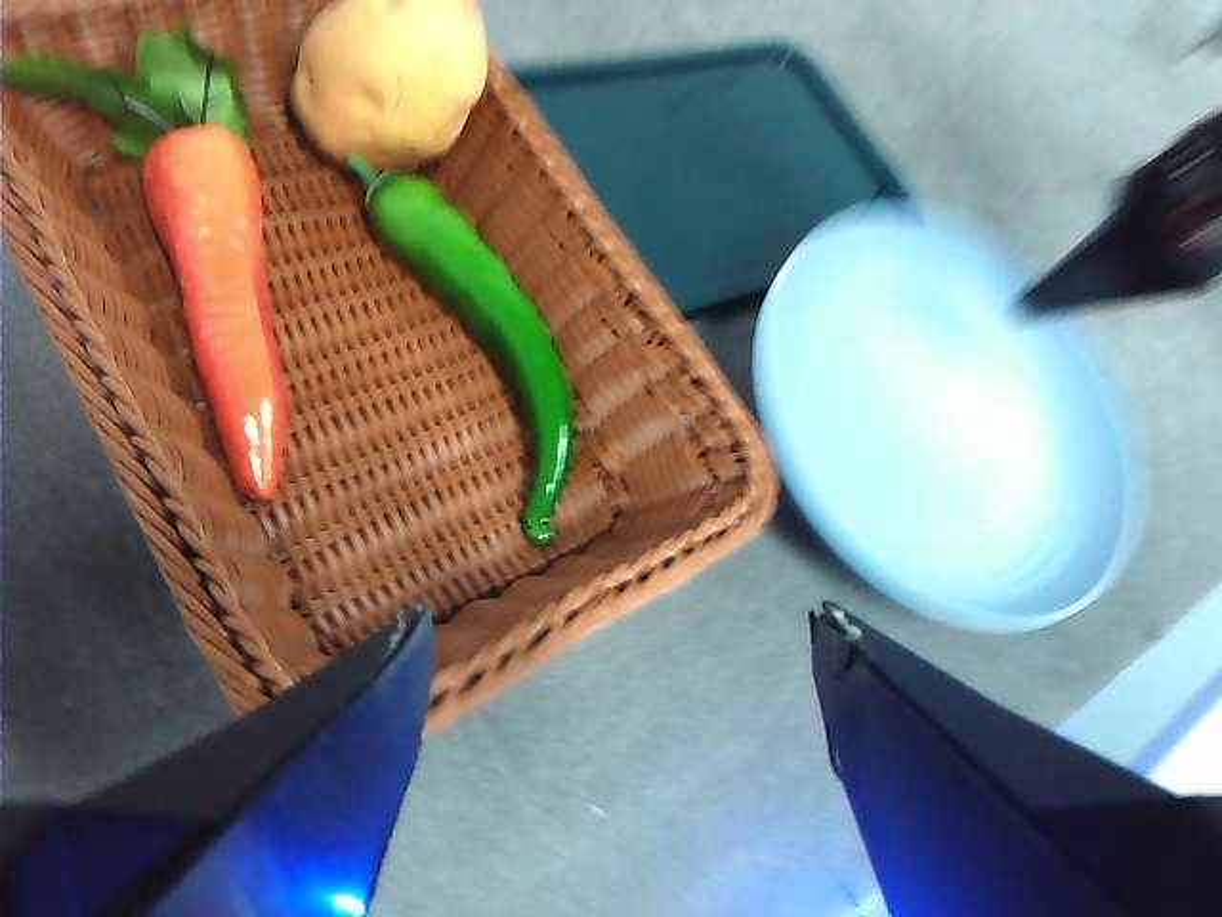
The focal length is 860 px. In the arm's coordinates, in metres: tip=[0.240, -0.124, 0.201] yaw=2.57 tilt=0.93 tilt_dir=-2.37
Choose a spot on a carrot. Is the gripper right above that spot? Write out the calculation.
Carrot: pixel (226, 287)
Spot straight below the gripper: (459, 823)
Error right in the image ≈ -0.103 m
Error up in the image ≈ 0.160 m
Image right, in the arm's axes = (cos(yaw), sin(yaw)) = (cos(2.57), sin(2.57)) = (-0.841, 0.541)
Image up, in the arm's axes = (-sin(yaw), cos(yaw)) = (-0.541, -0.841)
Move = error right × image right + error up × image up = -0.103 × (-0.841, 0.541) + 0.160 × (-0.541, -0.841) = (0.000, -0.190) m
New position = tip + move = (0.240, -0.124) + (0.000, -0.190) = (0.240, -0.314) m
Length of the move = √(0.000² + (-0.190)²) = 0.190 m
Lined up (within 0.02 m)? 0.190 ≥ 0.02, so no
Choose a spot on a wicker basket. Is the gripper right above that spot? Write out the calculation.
Wicker basket: pixel (631, 344)
Spot straight below the gripper: (459, 823)
Error right in the image ≈ 0.042 m
Error up in the image ≈ 0.167 m
Image right, in the arm's axes = (cos(yaw), sin(yaw)) = (cos(2.57), sin(2.57)) = (-0.841, 0.541)
Image up, in the arm's axes = (-sin(yaw), cos(yaw)) = (-0.541, -0.841)
Move = error right × image right + error up × image up = 0.042 × (-0.841, 0.541) + 0.167 × (-0.541, -0.841) = (-0.126, -0.118) m
New position = tip + move = (0.240, -0.124) + (-0.126, -0.118) = (0.114, -0.242) m
Length of the move = √((-0.126)² + (-0.118)²) = 0.173 m
Lined up (within 0.02 m)? 0.173 ≥ 0.02, so no
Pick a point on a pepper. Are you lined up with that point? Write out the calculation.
Pepper: pixel (480, 308)
Spot straight below the gripper: (459, 823)
Error right in the image ≈ -0.016 m (measured in the arm's xy plane; from this camera angle, the point appears right of the landing spot)
Error up in the image ≈ 0.180 m
Image right, in the arm's axes = (cos(yaw), sin(yaw)) = (cos(2.57), sin(2.57)) = (-0.841, 0.541)
Image up, in the arm's axes = (-sin(yaw), cos(yaw)) = (-0.541, -0.841)
Move = error right × image right + error up × image up = -0.016 × (-0.841, 0.541) + 0.180 × (-0.541, -0.841) = (-0.084, -0.160) m
New position = tip + move = (0.240, -0.124) + (-0.084, -0.160) = (0.156, -0.284) m
Length of the move = √((-0.084)² + (-0.160)²) = 0.181 m
Lined up (within 0.02 m)? 0.181 ≥ 0.02, so no
